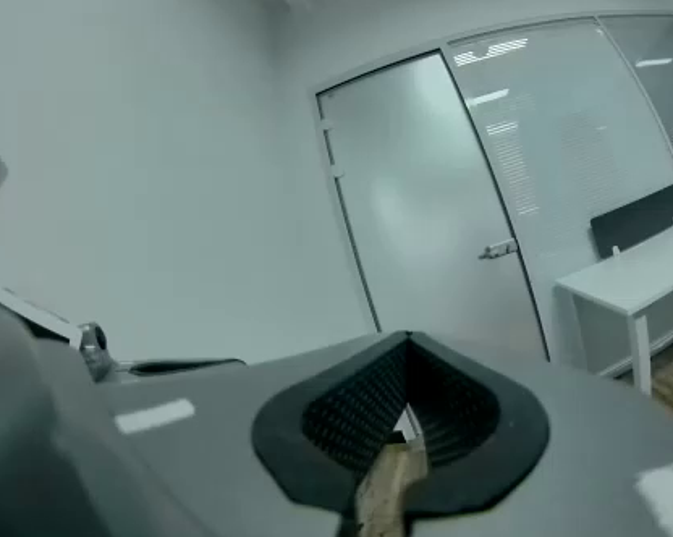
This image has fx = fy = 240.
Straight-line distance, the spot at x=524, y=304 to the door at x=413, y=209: 775 millimetres.
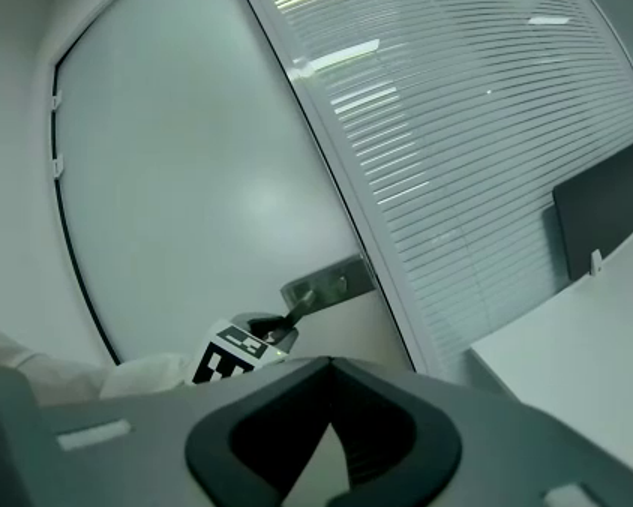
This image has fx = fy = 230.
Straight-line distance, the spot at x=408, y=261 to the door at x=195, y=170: 508 millimetres.
